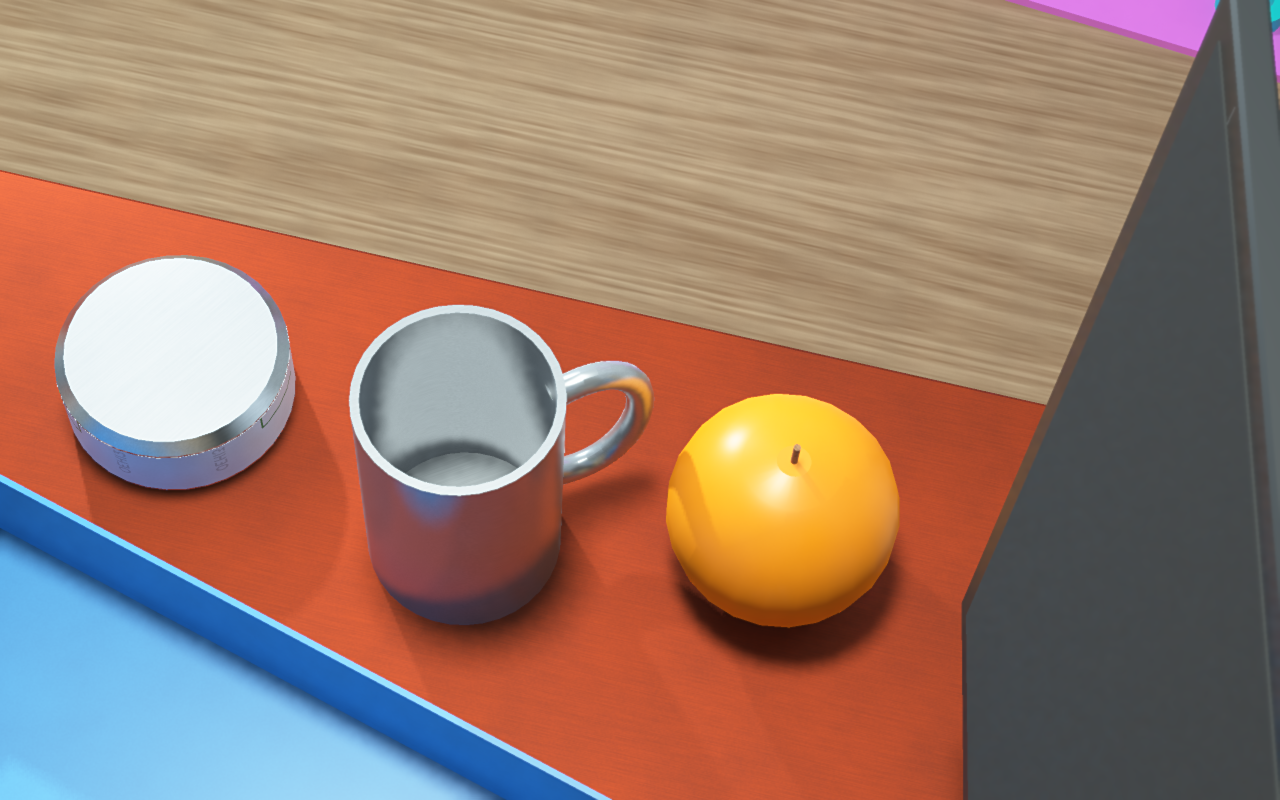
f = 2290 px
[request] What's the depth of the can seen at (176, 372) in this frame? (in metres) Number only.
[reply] 0.830
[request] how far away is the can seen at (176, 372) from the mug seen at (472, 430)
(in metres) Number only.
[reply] 0.109
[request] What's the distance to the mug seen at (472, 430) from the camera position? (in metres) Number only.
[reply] 0.839
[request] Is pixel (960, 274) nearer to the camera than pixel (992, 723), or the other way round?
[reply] pixel (992, 723)
